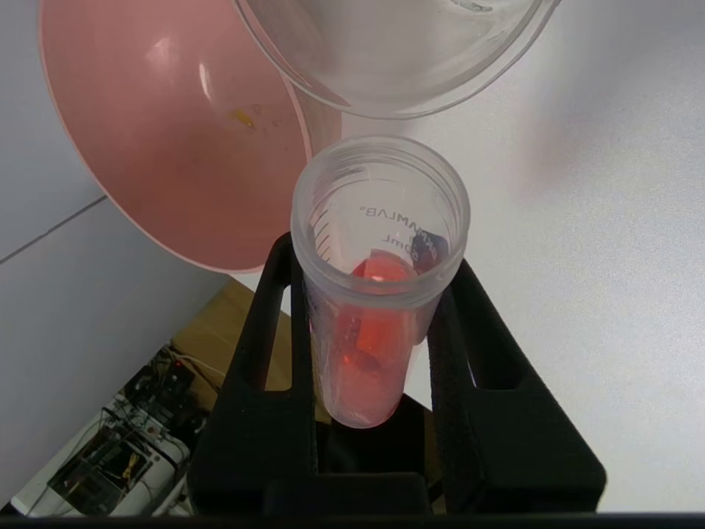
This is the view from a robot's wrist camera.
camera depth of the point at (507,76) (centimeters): 20.1
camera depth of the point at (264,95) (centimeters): 25.2
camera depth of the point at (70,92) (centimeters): 22.7
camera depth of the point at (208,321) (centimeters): 198.7
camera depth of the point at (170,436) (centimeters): 233.7
